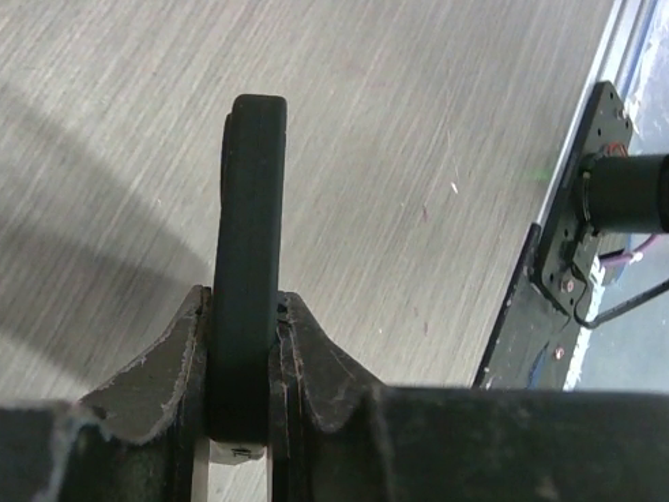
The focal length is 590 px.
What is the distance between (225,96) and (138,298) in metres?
0.102

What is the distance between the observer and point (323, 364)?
0.308 feet

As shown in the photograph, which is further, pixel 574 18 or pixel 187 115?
pixel 574 18

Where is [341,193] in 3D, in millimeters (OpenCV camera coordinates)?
(3, -32, 328)

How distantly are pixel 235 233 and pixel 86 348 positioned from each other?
0.501ft

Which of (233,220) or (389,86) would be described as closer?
(233,220)

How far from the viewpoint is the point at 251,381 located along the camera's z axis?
0.102 m

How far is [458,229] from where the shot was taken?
1.332 feet

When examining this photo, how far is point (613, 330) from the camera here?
1.904ft

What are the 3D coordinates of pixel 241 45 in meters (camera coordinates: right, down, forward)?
(-0.045, -0.098, 0.275)

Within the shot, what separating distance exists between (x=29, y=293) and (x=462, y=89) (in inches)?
11.87

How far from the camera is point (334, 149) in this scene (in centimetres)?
32.1

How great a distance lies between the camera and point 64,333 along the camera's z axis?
0.224 metres

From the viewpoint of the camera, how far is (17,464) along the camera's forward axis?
3.0cm

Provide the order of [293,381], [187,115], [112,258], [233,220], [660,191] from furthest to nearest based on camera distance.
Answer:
[660,191]
[187,115]
[112,258]
[233,220]
[293,381]

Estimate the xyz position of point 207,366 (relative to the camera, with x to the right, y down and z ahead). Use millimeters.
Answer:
(-22, 20, 101)

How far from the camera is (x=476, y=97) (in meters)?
0.413

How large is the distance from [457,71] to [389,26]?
70 millimetres

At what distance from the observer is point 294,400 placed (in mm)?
82

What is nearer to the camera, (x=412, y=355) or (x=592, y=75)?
(x=412, y=355)

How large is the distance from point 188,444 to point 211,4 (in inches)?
9.40

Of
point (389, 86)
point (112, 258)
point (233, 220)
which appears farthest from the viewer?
point (389, 86)

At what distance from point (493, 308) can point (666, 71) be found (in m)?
0.369
